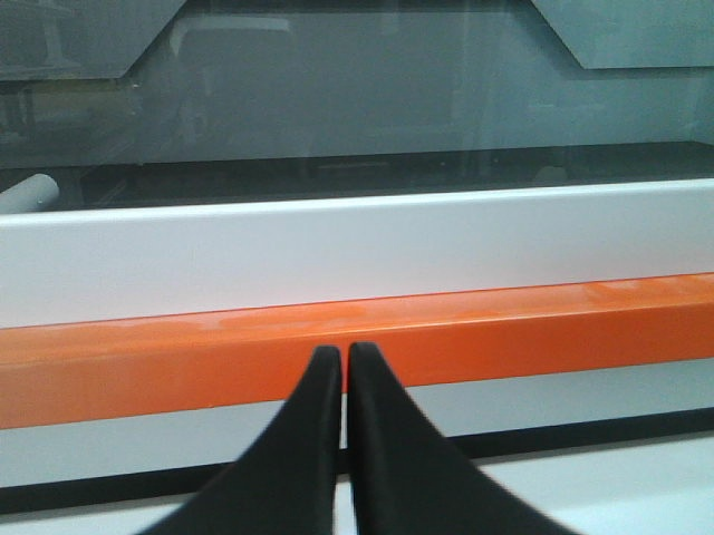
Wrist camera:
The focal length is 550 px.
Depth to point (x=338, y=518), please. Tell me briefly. It's about 198 millimeters away.
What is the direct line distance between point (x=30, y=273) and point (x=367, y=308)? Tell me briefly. Roughly 107 millimeters.
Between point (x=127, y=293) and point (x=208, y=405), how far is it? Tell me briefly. It's about 45 millimeters.
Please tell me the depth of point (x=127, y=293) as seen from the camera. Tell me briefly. Roughly 181 millimeters.
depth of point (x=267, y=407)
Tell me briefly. 197 millimeters.
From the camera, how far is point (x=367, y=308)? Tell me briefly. Looks like 190 millimeters.
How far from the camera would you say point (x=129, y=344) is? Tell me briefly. Approximately 170 millimeters.
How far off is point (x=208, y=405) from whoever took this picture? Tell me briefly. Roughly 175 millimeters.
